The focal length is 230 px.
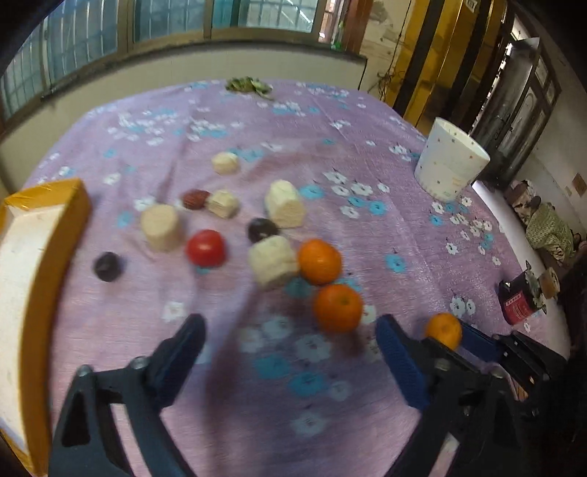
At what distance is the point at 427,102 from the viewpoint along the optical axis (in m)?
0.88

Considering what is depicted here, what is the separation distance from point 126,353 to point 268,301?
117 millimetres

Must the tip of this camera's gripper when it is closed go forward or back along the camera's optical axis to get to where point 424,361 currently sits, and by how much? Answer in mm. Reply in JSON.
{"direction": "back", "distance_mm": 63}

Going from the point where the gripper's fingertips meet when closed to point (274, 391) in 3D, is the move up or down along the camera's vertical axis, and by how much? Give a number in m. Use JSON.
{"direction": "down", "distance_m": 0.055}

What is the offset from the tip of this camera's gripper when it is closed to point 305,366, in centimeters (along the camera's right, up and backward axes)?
(1.1, -4.3, -0.9)

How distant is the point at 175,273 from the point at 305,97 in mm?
477

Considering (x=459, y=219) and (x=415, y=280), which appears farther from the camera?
(x=459, y=219)

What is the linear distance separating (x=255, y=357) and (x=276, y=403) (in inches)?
1.38

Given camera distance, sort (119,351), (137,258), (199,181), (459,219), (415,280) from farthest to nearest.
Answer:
1. (459,219)
2. (199,181)
3. (415,280)
4. (137,258)
5. (119,351)

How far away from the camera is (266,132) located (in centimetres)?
30.3

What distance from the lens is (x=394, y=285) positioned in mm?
186

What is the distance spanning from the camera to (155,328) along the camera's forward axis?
0.14m

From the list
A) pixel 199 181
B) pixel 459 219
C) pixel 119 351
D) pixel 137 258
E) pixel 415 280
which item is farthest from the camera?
pixel 459 219

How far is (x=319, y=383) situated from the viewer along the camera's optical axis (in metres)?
0.13

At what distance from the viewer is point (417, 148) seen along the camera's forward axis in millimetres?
364

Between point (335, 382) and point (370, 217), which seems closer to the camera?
point (335, 382)

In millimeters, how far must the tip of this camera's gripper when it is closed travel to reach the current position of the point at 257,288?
43

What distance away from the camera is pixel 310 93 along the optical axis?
46.0 centimetres

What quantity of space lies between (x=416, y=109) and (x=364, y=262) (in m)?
1.34

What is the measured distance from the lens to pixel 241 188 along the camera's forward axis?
8.76 inches

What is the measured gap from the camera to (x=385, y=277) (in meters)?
0.19

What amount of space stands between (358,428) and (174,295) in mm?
165

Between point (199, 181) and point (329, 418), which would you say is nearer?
point (329, 418)

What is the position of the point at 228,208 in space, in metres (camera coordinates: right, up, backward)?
(-0.053, 0.038, -0.188)

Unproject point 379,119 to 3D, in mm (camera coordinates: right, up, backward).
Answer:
(205, 302, -419)

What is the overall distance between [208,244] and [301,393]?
12.2cm

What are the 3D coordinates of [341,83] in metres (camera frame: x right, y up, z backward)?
(0.307, 1.014, -1.043)
